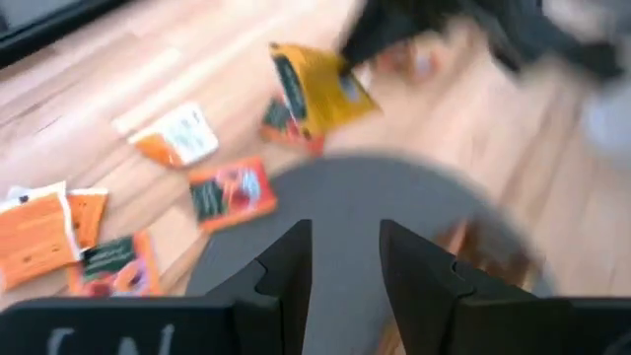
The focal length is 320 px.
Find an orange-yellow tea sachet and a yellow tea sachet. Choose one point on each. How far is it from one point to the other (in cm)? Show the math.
Orange-yellow tea sachet: at (114, 272), depth ≈ 27.3 cm
Yellow tea sachet: at (329, 100), depth ≈ 20.6 cm
Gap in the image plane ≈ 22.6 cm
Depth gap = 27.3 - 20.6 = 6.7 cm
Distance = sqrt(gap in the image plane^2 + depth gap^2) = sqrt(22.6^2 + 6.7^2) = 23.6 cm
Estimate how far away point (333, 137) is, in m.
0.374
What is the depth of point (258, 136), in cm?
35.9
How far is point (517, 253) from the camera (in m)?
0.278
